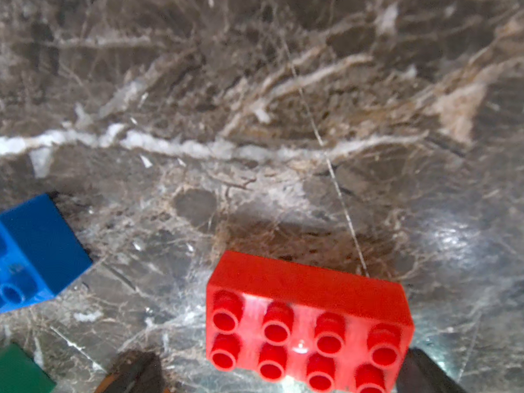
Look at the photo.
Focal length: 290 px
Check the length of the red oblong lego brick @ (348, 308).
~60 mm

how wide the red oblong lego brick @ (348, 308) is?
~35 mm

